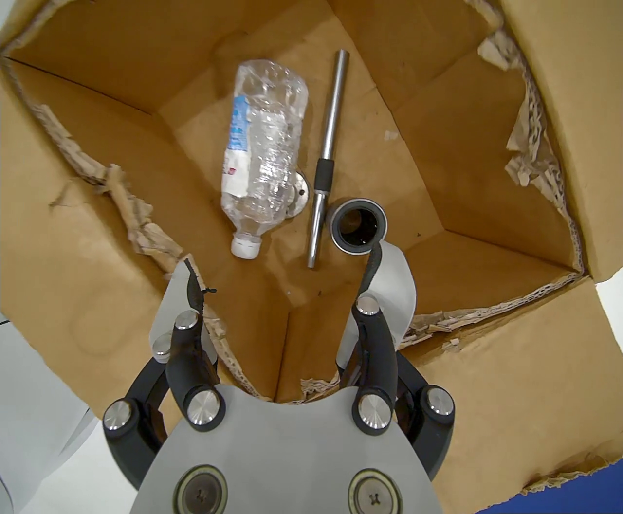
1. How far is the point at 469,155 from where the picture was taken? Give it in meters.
0.161 m
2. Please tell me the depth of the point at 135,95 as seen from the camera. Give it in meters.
0.209 m
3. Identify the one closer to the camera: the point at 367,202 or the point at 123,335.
the point at 123,335
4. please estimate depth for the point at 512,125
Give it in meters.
0.115 m
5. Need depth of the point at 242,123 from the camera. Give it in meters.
0.210 m
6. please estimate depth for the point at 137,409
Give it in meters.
0.074 m
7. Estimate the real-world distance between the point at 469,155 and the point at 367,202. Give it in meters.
0.083 m
